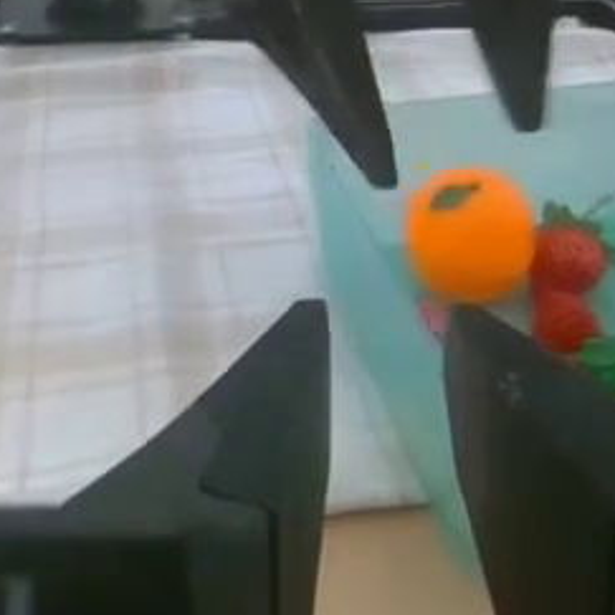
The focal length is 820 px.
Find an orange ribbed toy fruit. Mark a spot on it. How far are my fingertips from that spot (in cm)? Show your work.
Where the fingertips would meet: at (384, 354), depth: about 10.9 cm
Orange ribbed toy fruit: at (469, 223), depth: about 31.7 cm
Ahead = object depth - fingertip depth = 31.7 - 10.9 = 20.8 cm
Right of the fingertips: about 5.3 cm
Down from the fingertips: about -1.5 cm
Total distance = sqrt(ahead^2 + right^2 + down^2) = sqrt(20.8^2 + 5.3^2 + (-1.5)^2) = 21.5 cm
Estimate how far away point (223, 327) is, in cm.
32.9
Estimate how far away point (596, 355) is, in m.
0.295
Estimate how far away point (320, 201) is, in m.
0.333
